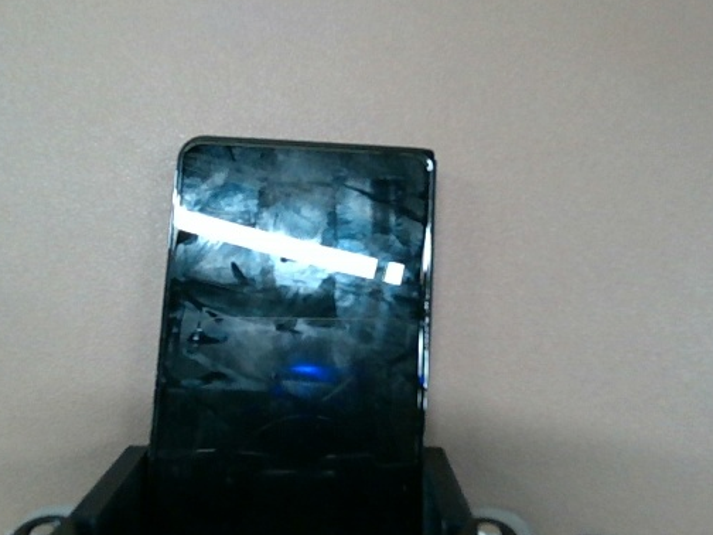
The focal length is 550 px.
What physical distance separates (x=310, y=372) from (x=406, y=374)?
0.081 feet

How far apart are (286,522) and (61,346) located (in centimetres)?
8.1

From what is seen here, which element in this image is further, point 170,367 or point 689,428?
point 689,428

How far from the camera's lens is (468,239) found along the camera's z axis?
16.6 cm

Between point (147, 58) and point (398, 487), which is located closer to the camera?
point (398, 487)

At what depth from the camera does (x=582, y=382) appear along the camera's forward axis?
16.4 centimetres

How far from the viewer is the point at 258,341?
0.139 metres

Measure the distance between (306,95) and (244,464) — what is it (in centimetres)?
10.7

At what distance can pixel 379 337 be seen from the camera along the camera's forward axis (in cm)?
14.2

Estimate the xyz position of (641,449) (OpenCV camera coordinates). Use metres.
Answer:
(0.083, 0.053, 0.163)

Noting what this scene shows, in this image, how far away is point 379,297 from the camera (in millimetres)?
143

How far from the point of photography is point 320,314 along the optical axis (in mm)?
141

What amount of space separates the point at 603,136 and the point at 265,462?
0.138 m

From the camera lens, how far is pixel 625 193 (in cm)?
17.1

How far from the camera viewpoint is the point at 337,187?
144 millimetres

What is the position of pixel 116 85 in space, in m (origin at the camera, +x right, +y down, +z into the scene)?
(-0.073, -0.055, 0.162)

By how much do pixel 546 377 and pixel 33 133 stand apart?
16.9 centimetres

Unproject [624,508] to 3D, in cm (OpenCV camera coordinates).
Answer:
(7.7, 7.0, 16.1)

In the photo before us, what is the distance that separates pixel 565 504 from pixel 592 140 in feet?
0.356

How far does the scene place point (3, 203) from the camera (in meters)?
0.155
